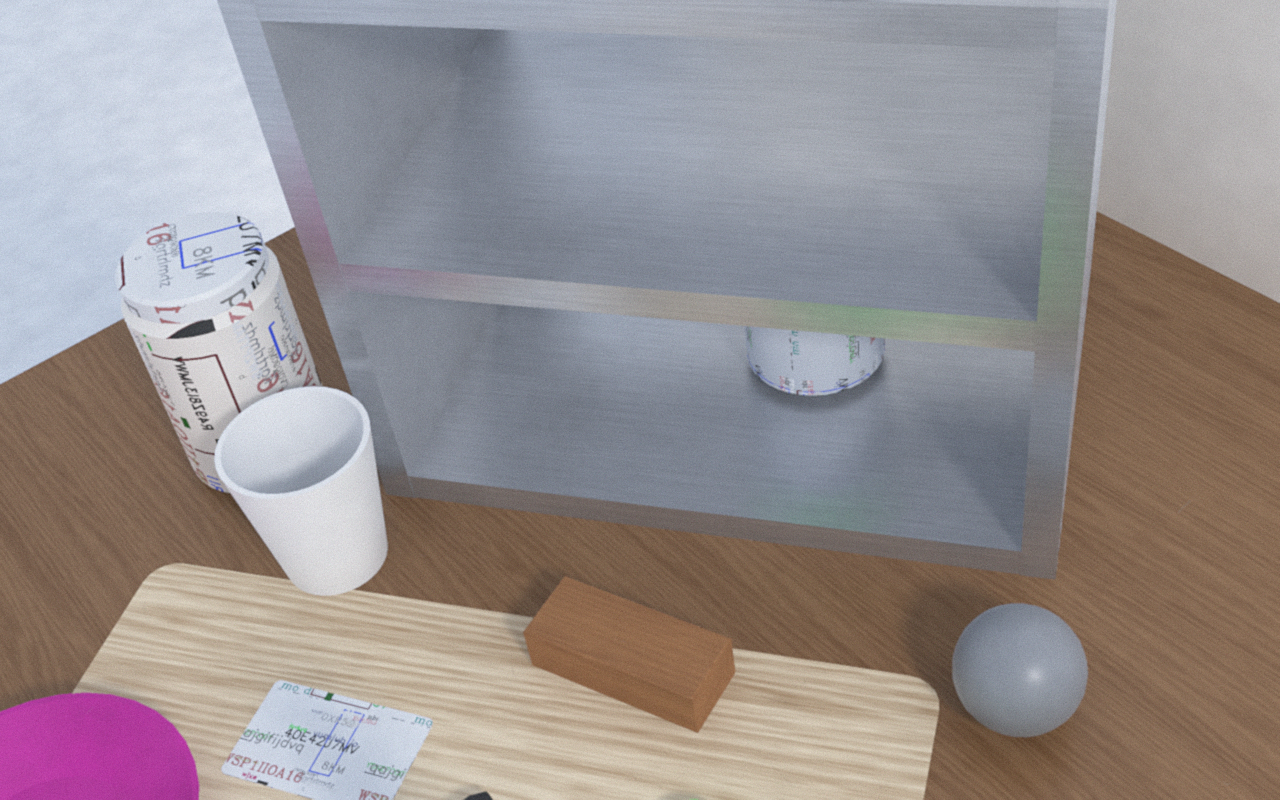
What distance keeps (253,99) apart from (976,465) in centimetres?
38.6

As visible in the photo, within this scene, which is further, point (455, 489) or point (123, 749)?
point (455, 489)

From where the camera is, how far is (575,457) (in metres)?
0.817

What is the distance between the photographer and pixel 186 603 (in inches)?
31.43

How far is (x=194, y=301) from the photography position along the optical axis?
29.77 inches

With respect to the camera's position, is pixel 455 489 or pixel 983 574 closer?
pixel 983 574

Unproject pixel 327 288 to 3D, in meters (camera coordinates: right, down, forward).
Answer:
(-0.147, -0.053, 0.737)

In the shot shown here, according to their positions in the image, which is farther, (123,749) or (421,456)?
(421,456)

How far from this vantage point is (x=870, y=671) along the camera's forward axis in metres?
0.716

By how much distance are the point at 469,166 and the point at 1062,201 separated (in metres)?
0.303

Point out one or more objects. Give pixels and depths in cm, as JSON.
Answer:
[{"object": "block", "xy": [631, 653], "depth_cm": 70.7}, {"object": "card", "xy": [327, 745], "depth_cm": 72.3}]

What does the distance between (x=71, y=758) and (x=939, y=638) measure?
1.336 ft

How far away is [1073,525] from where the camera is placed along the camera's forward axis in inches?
30.09

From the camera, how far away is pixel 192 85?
276.8 cm

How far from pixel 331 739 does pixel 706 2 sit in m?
0.378

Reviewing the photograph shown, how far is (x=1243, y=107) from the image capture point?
811 millimetres

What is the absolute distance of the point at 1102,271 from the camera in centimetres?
89.7

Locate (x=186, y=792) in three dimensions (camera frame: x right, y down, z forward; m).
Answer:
(-0.200, 0.173, 0.689)
